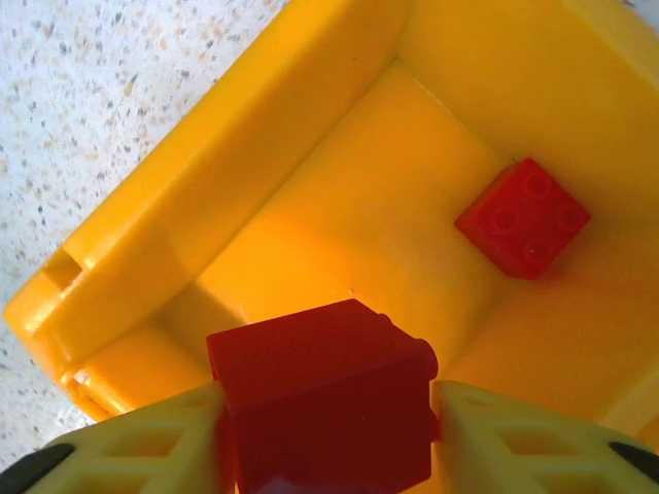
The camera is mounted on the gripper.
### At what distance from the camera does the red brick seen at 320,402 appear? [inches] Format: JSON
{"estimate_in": 3}

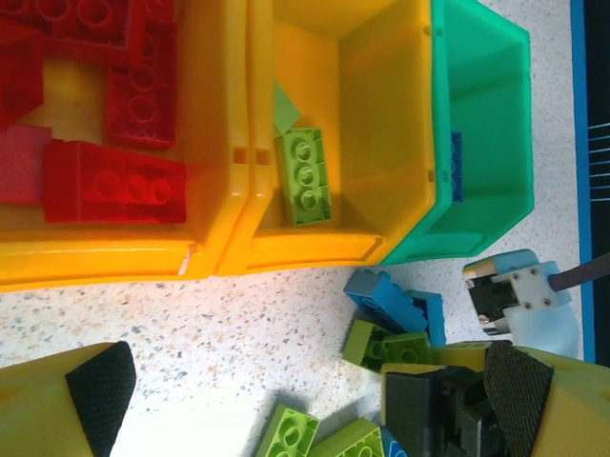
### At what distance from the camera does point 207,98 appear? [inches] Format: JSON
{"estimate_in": 7}

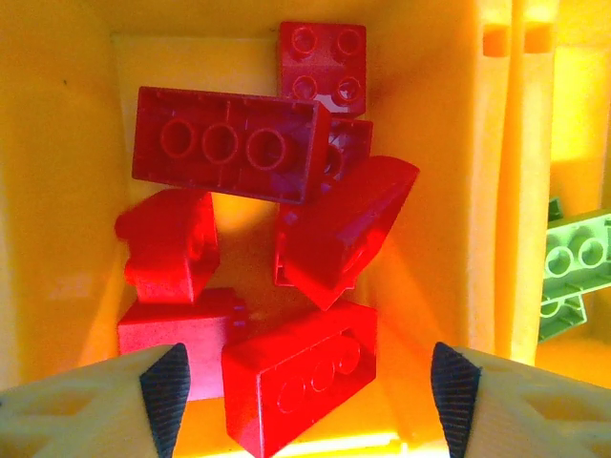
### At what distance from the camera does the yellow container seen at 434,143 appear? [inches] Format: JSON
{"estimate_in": 4}

